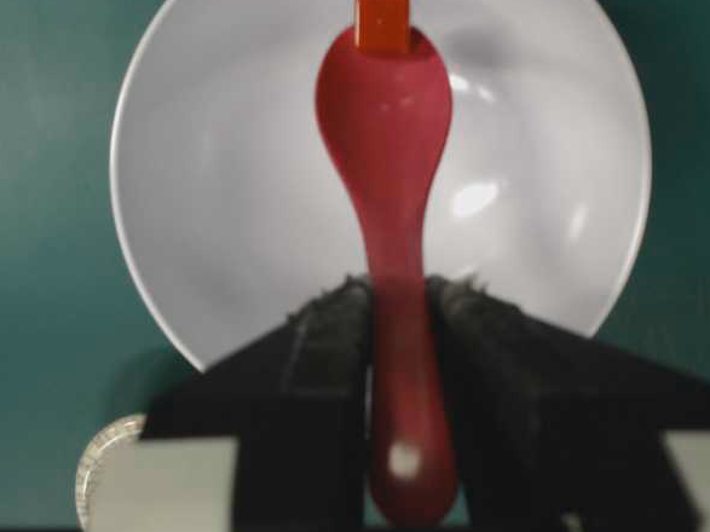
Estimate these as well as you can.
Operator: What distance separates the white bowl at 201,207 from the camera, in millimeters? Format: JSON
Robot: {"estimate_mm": 256}
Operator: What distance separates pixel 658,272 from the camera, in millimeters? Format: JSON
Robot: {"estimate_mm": 280}
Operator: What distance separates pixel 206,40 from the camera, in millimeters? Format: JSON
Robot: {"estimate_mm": 238}
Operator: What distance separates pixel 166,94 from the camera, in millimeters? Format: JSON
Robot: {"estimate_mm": 237}
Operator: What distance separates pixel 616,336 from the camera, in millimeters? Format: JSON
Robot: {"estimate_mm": 283}
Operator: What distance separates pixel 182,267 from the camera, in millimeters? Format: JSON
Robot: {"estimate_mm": 243}
